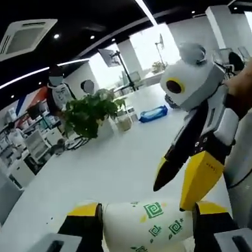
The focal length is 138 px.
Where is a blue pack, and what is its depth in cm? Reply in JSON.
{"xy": [151, 113], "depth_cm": 79.1}
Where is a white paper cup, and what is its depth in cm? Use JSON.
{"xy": [143, 227], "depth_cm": 9.5}
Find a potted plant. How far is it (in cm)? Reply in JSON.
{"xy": [86, 113], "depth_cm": 65.9}
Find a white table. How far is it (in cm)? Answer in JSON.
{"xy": [110, 172], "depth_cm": 51.5}
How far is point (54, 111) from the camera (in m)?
1.376
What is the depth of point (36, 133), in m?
2.212
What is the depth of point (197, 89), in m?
0.151
